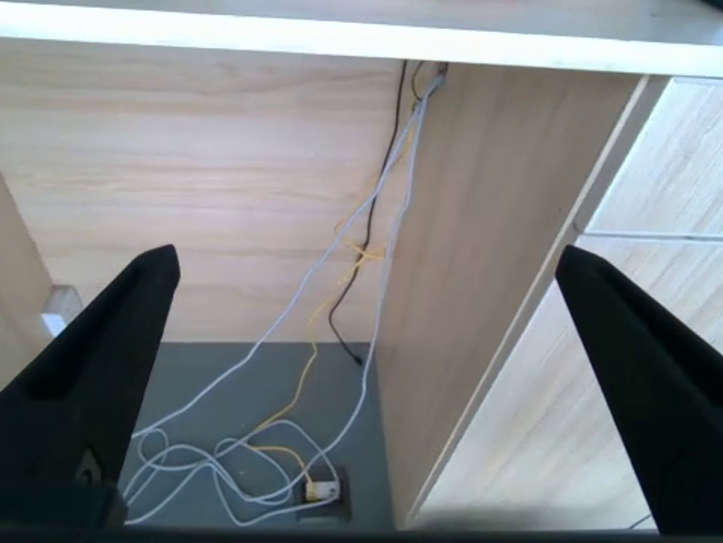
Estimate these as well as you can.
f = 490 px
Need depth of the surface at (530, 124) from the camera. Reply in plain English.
The surface at (530, 124) lies at roughly 486 millimetres from the camera.
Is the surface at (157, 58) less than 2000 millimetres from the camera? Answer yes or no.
Yes.
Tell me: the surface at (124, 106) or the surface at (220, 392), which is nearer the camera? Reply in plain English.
Of the surface at (220, 392) and the surface at (124, 106), the one nearer the lens is the surface at (124, 106).
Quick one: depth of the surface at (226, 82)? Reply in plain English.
The surface at (226, 82) is at a depth of 779 millimetres.
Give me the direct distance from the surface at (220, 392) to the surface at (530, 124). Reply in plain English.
The surface at (220, 392) and the surface at (530, 124) sit about 907 millimetres from each other.
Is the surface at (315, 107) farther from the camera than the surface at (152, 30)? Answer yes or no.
Yes.
